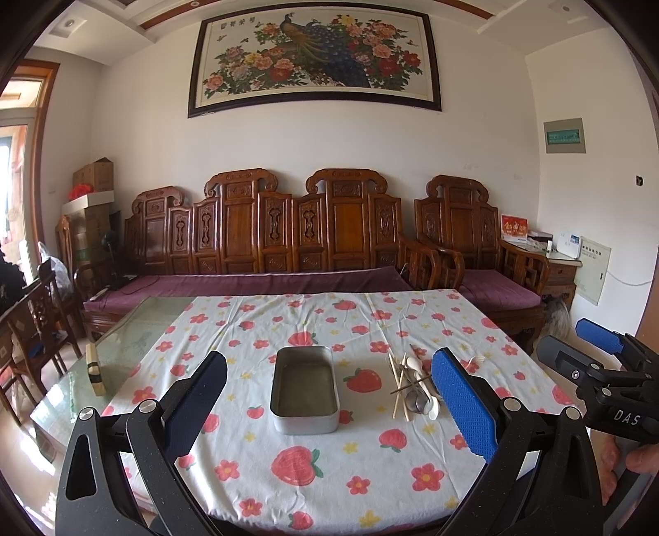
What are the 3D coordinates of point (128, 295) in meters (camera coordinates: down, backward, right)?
(0.085, -1.171, -1.208)

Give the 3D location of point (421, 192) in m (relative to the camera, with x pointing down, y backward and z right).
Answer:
(-0.598, -1.564, 0.622)

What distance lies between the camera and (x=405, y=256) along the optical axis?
4.793 feet

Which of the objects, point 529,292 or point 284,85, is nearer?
point 529,292

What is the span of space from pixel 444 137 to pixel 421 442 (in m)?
1.792

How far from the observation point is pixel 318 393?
48.4 centimetres

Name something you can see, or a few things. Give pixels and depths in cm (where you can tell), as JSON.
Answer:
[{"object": "glass table", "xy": [136, 342]}, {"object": "strawberry-print tablecloth", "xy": [329, 474], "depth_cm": 30.8}, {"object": "armchair", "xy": [485, 251], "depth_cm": 155.6}, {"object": "carved wooden sofa", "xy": [263, 239], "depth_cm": 154.1}, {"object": "empty metal tin", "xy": [304, 389], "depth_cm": 49.6}, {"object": "small block", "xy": [95, 368]}]

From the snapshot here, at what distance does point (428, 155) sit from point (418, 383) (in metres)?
1.535

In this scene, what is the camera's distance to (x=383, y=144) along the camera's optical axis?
1.463 m

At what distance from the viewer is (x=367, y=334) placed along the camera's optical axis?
0.697m

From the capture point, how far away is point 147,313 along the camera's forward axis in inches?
30.85

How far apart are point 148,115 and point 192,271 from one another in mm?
1353

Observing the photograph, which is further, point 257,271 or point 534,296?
point 257,271

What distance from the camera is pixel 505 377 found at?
0.469 metres

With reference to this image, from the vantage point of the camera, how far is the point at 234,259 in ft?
5.087

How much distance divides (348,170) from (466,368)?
52.52 inches

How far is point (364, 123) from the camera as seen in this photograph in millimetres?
1413

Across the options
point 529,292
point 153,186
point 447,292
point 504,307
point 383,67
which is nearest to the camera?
point 447,292
